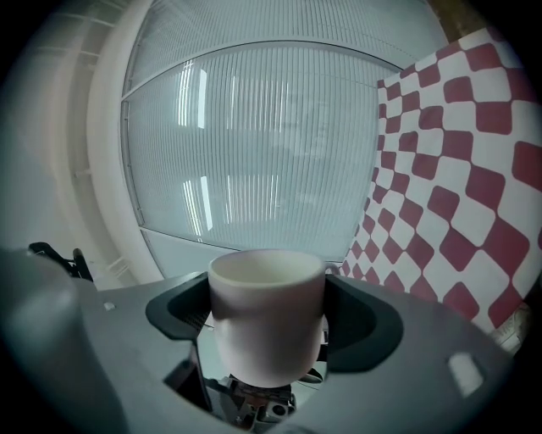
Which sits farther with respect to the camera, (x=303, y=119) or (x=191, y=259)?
(x=191, y=259)

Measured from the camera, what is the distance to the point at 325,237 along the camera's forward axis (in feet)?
2.142

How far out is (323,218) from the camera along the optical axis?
2.011 feet

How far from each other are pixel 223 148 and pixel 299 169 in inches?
14.58

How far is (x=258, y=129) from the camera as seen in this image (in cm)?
49.6

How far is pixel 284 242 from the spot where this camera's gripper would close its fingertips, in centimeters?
61.8

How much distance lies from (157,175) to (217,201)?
49.7 cm

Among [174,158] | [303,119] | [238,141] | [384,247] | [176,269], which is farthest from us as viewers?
[176,269]

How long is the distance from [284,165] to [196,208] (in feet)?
1.862

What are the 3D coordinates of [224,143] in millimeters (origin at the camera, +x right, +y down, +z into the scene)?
(-208, -335, 543)

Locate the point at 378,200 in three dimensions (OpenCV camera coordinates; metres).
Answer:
(0.453, -0.058, 0.430)

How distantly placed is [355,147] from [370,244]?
41.9 cm

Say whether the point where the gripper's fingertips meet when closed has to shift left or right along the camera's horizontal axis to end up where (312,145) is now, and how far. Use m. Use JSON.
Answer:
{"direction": "right", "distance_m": 0.190}

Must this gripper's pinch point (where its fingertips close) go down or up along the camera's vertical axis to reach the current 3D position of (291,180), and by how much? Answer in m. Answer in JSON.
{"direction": "up", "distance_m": 0.206}

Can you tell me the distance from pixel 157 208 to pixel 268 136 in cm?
93.3

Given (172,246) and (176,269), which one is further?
(176,269)

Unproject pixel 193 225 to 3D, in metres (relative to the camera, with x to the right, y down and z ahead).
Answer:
(-0.497, 0.075, 0.773)

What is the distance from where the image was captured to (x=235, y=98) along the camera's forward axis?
447 mm

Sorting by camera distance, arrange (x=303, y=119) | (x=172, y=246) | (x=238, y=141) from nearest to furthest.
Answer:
(x=303, y=119)
(x=238, y=141)
(x=172, y=246)

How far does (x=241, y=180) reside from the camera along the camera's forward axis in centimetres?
60.7

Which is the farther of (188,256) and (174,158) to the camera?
(188,256)

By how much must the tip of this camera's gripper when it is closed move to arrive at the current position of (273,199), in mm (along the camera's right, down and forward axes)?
(28, -126, 514)

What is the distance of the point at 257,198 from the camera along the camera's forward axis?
2.072 feet

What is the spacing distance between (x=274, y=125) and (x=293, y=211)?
0.402 m

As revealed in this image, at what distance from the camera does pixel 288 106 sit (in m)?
0.436

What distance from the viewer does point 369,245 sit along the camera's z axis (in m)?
0.458

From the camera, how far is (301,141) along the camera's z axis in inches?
19.37
